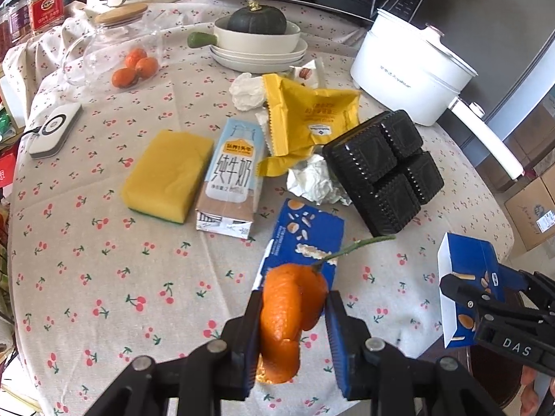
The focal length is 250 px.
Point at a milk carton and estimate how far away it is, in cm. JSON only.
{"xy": [234, 176], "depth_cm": 20.1}
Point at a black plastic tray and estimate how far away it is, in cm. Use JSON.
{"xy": [386, 171], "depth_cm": 21.6}
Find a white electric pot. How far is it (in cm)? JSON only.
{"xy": [410, 78], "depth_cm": 33.2}
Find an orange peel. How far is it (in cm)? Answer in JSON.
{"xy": [285, 318], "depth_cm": 9.1}
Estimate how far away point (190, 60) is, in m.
0.323
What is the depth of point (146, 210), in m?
0.187
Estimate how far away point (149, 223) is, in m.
0.197
